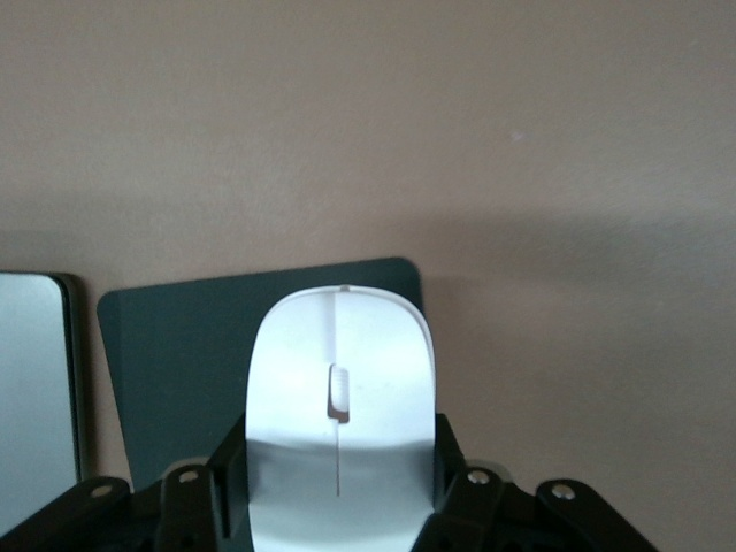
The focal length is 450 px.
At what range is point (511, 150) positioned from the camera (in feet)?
0.666

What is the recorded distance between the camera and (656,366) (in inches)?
8.33

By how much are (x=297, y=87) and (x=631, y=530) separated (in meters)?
0.202

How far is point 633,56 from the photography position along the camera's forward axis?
0.640 ft

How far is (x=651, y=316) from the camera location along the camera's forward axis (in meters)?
0.209

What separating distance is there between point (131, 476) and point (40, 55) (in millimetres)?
214

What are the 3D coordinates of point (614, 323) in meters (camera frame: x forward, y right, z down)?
(0.210, 0.115, 0.020)

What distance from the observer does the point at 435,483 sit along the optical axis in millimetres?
135

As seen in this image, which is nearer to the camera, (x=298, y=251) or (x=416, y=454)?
(x=416, y=454)

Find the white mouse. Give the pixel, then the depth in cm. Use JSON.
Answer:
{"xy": [342, 380], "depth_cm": 12.7}

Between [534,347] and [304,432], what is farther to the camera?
[534,347]

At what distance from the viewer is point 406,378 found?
12.8cm

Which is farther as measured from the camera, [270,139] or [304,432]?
[270,139]

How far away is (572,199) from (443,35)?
95mm

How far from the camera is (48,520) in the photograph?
9.5 centimetres

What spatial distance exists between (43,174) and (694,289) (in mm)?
317

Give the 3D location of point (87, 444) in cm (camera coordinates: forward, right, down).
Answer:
(23.4, -15.0, 8.7)

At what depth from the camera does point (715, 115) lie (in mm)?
196
